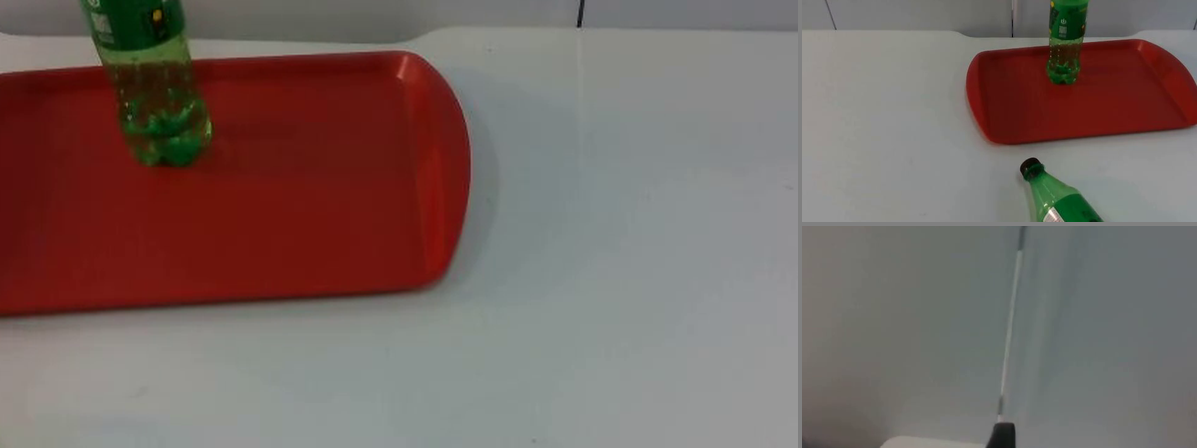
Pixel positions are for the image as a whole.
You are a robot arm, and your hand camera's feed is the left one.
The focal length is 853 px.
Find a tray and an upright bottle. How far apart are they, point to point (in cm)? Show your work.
Tray: pixel (295, 198), depth ≈ 59.1 cm
Upright bottle: pixel (150, 73), depth ≈ 56.3 cm
Gap in the image plane ≈ 11.8 cm
Depth gap = 59.1 - 56.3 = 2.8 cm
Total distance = √(gap in the image plane² + depth gap²) = √(11.8² + 2.8²) = 12.1 cm
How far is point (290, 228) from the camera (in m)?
0.57
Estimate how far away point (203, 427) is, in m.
0.47
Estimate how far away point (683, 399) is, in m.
0.47
